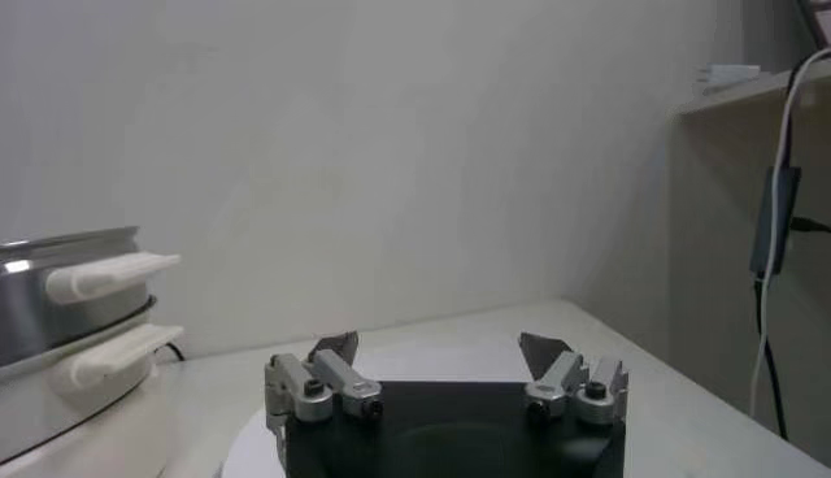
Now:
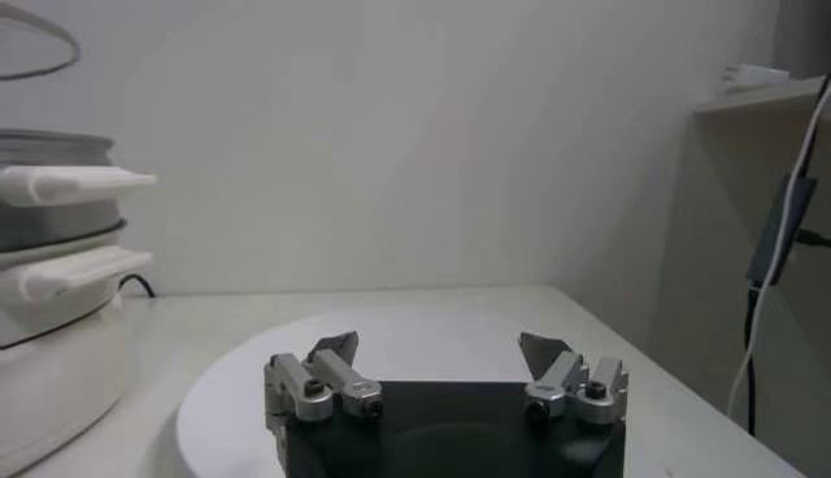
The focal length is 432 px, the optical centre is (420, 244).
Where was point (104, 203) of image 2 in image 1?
[136, 286]
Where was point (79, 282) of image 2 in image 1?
[122, 365]
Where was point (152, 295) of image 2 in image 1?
[182, 358]
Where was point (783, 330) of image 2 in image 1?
[803, 314]
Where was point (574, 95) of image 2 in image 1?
[558, 116]
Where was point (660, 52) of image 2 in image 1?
[633, 64]
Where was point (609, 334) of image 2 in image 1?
[623, 343]
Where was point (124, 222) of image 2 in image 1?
[153, 299]
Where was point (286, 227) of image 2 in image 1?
[300, 277]
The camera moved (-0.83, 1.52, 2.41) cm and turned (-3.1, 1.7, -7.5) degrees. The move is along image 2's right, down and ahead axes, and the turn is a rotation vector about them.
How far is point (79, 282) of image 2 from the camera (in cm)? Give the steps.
Same point in image 1: (122, 365)
Lens distortion: small
Corrected for the turn = (122, 365) rotated by (3.1, -1.7, 7.5) degrees = (94, 302)
Shift in y = 302 − 282 = 20 px
Pixels from centre = 302 − 244 = 58 px
Depth = (focal length × move down − pixels from centre × move ahead) / shift = (432 × 1.52 − 58 × 2.41) / 20 = (656.64 − 139.78) / 20 = 516.86 / 20 = 25.8 cm
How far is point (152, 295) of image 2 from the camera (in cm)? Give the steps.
Same point in image 1: (182, 358)
Lens distortion: small
Corrected for the turn = (182, 358) rotated by (3.1, -1.7, 7.5) degrees = (156, 302)
Shift in y = 302 − 295 = 7 px, too small to triangulate
Estimated depth ≈ 65.9 cm
